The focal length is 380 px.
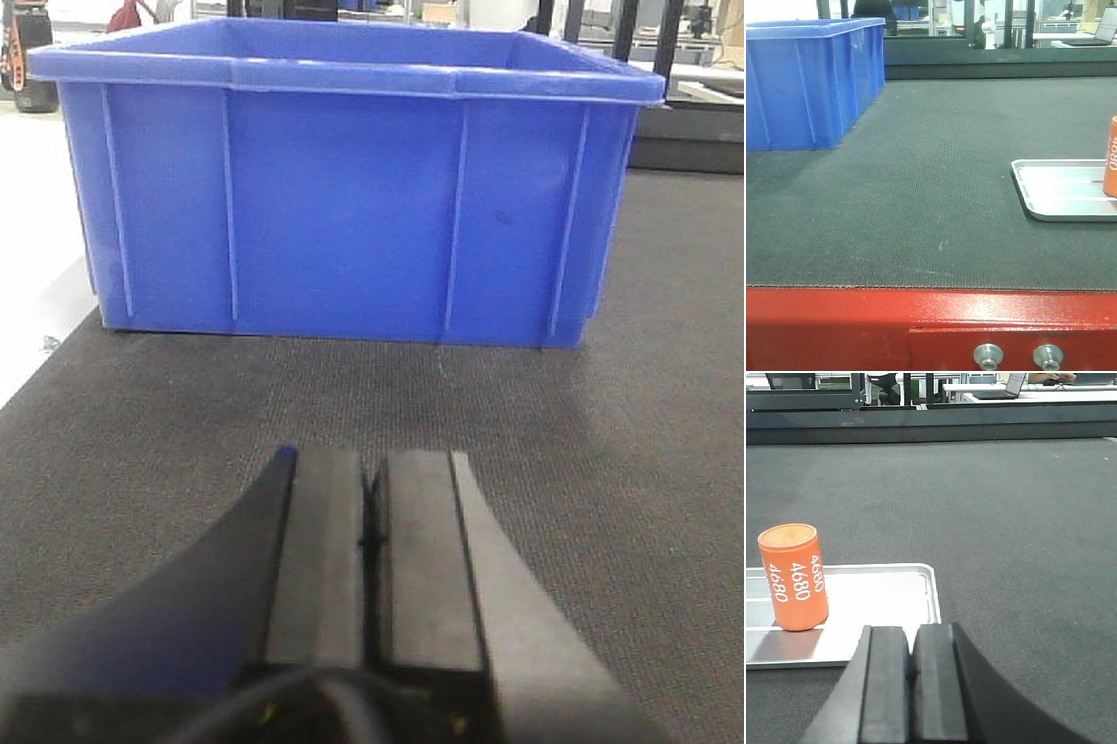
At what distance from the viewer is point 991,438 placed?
97.1 cm

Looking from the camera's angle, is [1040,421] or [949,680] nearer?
[949,680]

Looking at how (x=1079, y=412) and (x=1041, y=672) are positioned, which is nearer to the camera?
(x=1041, y=672)

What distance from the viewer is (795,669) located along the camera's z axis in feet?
0.938

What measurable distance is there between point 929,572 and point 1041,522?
21.1cm

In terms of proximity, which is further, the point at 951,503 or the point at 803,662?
the point at 951,503

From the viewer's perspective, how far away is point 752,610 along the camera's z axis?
345 mm

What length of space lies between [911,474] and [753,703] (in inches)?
21.49

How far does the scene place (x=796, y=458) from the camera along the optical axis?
32.46 inches

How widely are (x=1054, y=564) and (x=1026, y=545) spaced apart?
1.92 inches

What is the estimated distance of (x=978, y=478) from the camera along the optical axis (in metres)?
0.706

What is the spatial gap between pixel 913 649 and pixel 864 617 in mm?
244

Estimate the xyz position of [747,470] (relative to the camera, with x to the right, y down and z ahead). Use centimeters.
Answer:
(-37.1, -17.7, 74.8)

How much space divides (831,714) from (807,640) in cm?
25.3

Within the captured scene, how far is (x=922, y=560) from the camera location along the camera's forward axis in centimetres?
43.6

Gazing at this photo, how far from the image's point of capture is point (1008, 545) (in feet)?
1.546

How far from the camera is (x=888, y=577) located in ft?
1.318

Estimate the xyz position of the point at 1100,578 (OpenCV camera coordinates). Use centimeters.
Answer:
(17.3, 2.1, 40.6)

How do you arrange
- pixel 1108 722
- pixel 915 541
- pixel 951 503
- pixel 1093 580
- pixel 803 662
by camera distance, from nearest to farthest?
pixel 1108 722 → pixel 803 662 → pixel 1093 580 → pixel 915 541 → pixel 951 503

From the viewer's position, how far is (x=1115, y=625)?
342 mm

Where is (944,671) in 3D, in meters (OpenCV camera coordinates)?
(0.003, 0.027, 0.094)

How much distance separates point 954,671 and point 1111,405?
3.434ft

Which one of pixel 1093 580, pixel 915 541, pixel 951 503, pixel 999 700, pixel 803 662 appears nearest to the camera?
pixel 999 700
